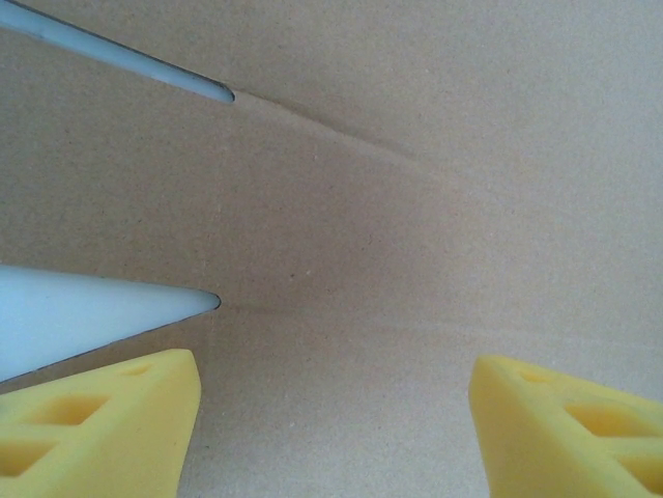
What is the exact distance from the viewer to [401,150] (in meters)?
0.12

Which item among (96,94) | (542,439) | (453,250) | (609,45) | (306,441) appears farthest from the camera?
(609,45)

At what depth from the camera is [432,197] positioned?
0.13 meters

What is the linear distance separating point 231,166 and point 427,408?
0.324 ft

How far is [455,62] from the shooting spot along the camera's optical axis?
13.5cm

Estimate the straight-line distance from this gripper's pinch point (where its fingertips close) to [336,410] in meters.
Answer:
0.03

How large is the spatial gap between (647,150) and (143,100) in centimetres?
23.1

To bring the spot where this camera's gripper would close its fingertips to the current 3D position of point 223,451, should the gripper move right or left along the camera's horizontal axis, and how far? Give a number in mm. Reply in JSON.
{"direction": "left", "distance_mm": 27}

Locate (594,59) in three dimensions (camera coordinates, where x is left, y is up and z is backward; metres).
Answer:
(-0.115, 0.082, -0.175)

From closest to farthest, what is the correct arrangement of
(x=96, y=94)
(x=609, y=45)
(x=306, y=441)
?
(x=96, y=94)
(x=306, y=441)
(x=609, y=45)

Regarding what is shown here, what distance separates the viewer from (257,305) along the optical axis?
104mm

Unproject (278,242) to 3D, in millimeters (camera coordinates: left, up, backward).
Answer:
(14, 1, -106)

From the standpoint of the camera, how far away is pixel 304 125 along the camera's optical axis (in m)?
0.11

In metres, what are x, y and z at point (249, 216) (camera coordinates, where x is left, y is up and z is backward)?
(0.020, 0.008, -0.102)

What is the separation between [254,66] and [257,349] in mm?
71

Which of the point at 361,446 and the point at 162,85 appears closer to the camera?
the point at 162,85

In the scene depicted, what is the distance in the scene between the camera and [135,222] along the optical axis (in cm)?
9.0

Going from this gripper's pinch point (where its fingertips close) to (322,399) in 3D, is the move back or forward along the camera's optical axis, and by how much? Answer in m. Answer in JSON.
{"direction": "forward", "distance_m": 0.019}

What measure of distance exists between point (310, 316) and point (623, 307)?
17.0cm

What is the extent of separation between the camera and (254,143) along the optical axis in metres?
0.10

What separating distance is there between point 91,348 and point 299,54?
0.286 ft

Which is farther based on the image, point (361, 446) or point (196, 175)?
point (361, 446)

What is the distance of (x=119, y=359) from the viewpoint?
0.292ft

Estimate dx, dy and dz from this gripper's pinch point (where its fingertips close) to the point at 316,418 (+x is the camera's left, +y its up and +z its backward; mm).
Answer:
(5, -18, -18)

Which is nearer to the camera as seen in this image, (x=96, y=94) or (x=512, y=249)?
(x=96, y=94)

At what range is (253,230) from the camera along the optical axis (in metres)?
0.10

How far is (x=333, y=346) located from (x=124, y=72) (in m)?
0.09
